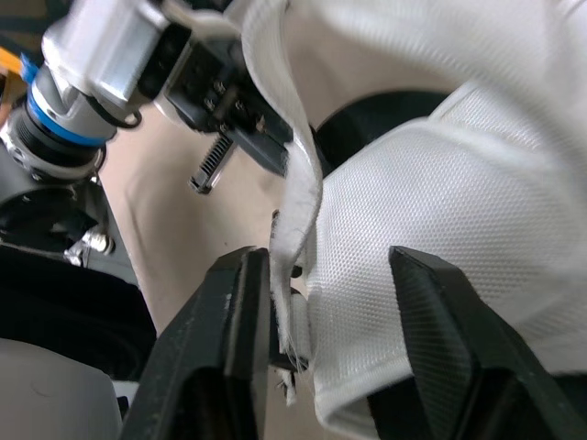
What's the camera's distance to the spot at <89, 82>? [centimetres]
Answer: 13.7 cm from the camera.
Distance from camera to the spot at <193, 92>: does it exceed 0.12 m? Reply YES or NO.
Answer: YES
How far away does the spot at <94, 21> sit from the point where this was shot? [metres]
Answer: That's 0.128 m.
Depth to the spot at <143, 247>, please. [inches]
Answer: Its depth is about 12.6 in.
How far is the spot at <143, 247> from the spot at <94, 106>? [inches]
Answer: 5.4 in or so.
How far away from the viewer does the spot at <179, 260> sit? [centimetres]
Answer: About 27.6 cm.
